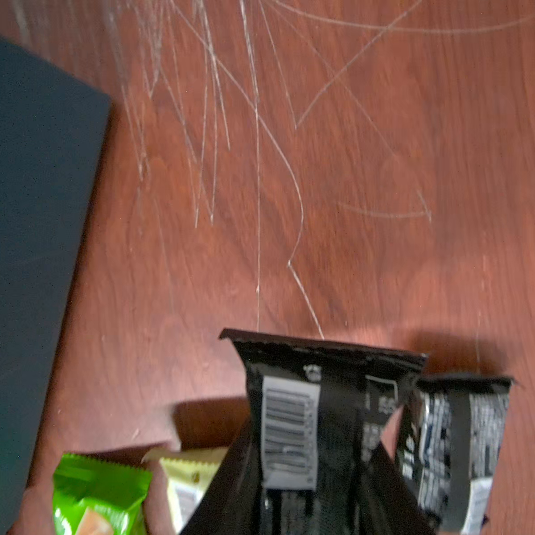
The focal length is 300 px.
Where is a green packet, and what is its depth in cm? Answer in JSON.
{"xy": [100, 489], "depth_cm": 14.5}
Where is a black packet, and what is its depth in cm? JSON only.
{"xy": [454, 413], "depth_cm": 12.9}
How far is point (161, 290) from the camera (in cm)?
14.1
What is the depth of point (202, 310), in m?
0.142
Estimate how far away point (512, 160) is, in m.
0.129
